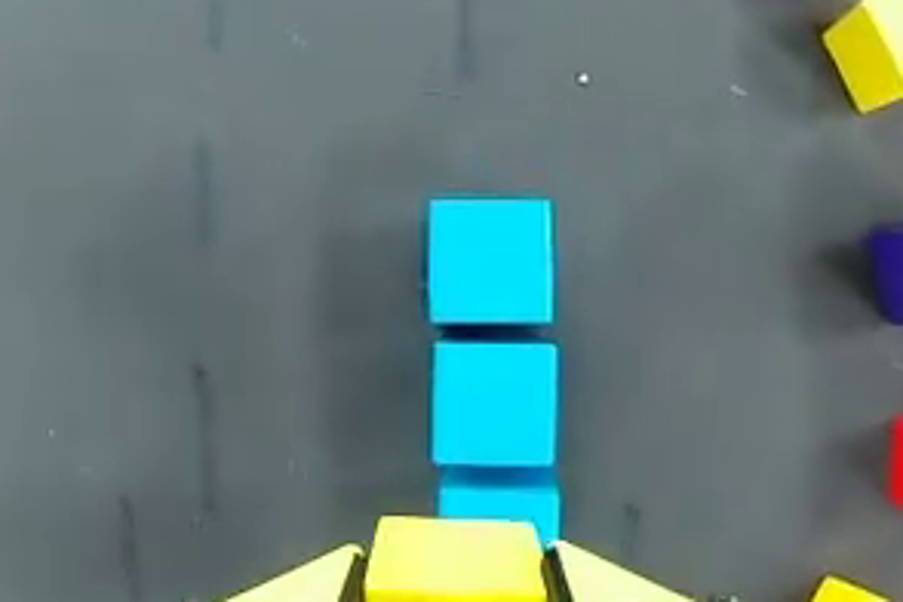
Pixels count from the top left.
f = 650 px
(1) Depth estimate for the small light-blue plastic-looking cube at pixel (489, 250), please. I need it in meters.
Solution: around 0.157 metres
(2) For my lab report, what is the width of the small light-blue plastic-looking cube at pixel (489, 250), in meters?
Solution: around 0.030 metres
